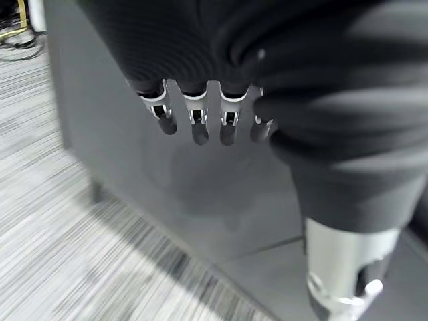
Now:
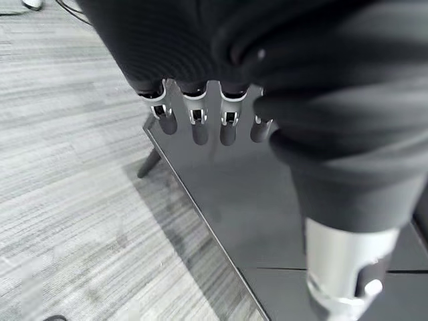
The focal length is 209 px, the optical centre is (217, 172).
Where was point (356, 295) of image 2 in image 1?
on the gripper
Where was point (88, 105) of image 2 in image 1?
[15, 143]
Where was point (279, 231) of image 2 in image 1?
[228, 214]
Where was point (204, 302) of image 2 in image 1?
[203, 308]
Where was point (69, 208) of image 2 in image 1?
[20, 259]
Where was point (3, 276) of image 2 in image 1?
out of view
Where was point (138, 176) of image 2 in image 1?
[94, 201]
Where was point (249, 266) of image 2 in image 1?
[221, 259]
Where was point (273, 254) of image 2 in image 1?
[235, 240]
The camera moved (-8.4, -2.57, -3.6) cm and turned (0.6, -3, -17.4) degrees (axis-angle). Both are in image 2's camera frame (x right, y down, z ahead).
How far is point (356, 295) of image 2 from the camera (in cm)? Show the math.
Match in image 1: it moves with the camera, so can't triangulate
Estimated depth ≈ 8.0 cm
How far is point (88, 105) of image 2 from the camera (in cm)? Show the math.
Match in image 1: (15, 143)
Lens distortion: small
With the camera's turn undone = (15, 143) rotated by (-0.6, 3, 17.4) degrees = (52, 92)
Disparity in x = 52 − 88 = -36 px
Pixels from centre = 52 − 217 = -165 px
Depth = (focal length × move right − pixels from centre × move ahead) / disparity = (209 × (-8.4) − (-165) × (-3.6)) / (-36) = (-1755.6 − 594) / (-36) = -2349.6 / (-36) = 65.3 cm
